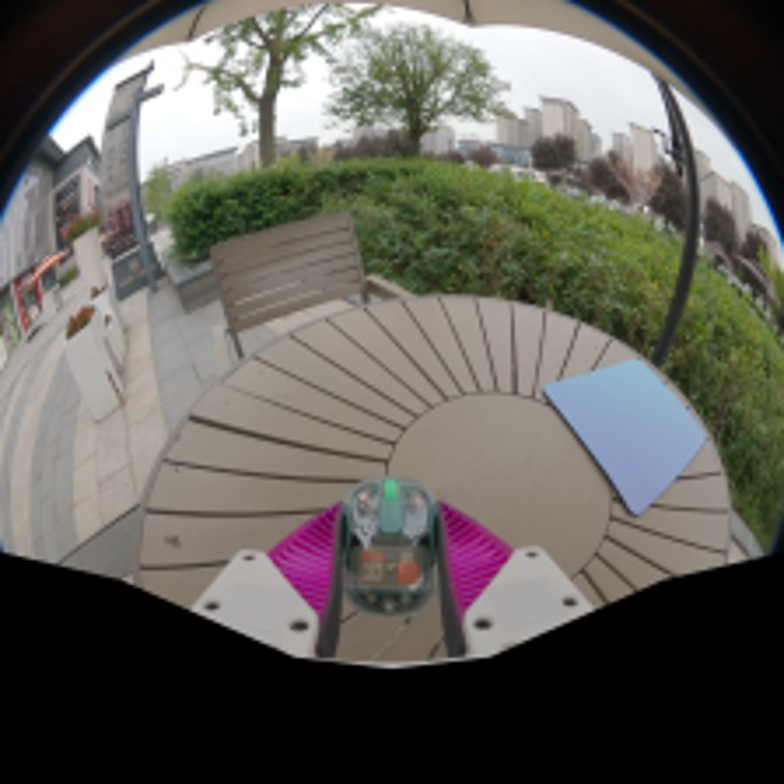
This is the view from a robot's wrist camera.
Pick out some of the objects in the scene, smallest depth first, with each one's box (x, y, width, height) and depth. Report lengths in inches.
blue folder: [542, 360, 165, 154]; 12.6 in
brown slatted chair: [210, 214, 158, 143]; 33.1 in

